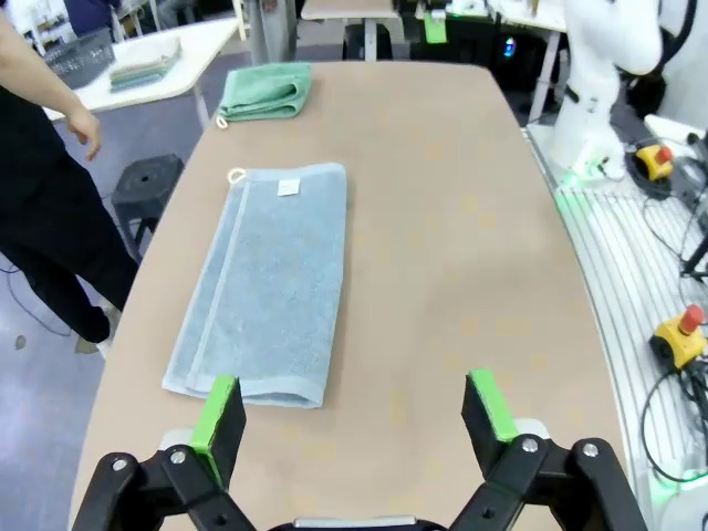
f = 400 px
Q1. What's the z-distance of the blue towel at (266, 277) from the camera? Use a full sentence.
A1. The blue towel at (266, 277) appears at a camera distance of 486 mm.

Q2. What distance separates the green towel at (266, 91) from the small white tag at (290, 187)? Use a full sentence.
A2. In the real scene, the green towel at (266, 91) and the small white tag at (290, 187) are separated by 282 mm, point to point.

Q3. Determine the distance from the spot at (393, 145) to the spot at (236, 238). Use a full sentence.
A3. In the real scene, the spot at (393, 145) and the spot at (236, 238) are separated by 302 mm, point to point.

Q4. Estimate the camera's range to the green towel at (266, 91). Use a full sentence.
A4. The camera is separated from the green towel at (266, 91) by 726 mm.

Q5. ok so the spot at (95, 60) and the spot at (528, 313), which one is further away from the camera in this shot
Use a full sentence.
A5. Measured from the camera, the farther of the spot at (95, 60) and the spot at (528, 313) is the spot at (95, 60).

